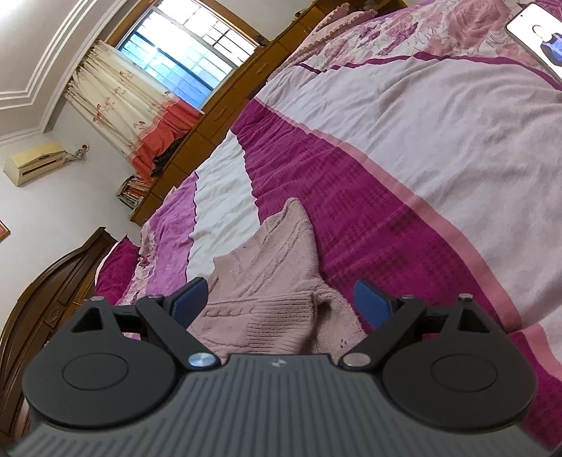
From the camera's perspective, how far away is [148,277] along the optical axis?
112.6 centimetres

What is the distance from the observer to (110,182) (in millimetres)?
2663

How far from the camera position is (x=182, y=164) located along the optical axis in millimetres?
2406

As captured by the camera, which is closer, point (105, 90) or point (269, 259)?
point (269, 259)

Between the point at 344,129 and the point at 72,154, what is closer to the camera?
the point at 344,129

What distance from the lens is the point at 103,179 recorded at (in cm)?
261.9

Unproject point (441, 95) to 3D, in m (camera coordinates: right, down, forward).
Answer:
(0.195, -0.150, 0.247)

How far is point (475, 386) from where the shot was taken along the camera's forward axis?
3.7 centimetres

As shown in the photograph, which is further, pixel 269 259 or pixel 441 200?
pixel 269 259

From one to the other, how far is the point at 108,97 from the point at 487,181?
3.17 metres

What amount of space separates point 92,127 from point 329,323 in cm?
339.1

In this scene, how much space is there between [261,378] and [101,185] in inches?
128.62

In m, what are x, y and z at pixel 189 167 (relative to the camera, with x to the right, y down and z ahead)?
(-0.879, -0.509, 2.417)

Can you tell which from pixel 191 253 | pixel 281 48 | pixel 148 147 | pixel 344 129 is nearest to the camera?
pixel 344 129

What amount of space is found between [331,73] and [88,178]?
2939 mm

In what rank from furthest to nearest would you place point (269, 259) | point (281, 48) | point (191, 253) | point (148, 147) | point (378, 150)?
point (148, 147), point (281, 48), point (191, 253), point (269, 259), point (378, 150)

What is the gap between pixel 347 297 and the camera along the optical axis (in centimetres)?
21.5

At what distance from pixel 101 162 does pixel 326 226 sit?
323.9 cm

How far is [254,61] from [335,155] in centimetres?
229.8

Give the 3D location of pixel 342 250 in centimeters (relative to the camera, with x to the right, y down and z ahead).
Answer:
(6.2, 3.1, 25.6)

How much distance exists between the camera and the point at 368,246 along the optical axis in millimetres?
226

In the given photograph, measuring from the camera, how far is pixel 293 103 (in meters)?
0.80

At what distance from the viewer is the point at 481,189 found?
0.16m
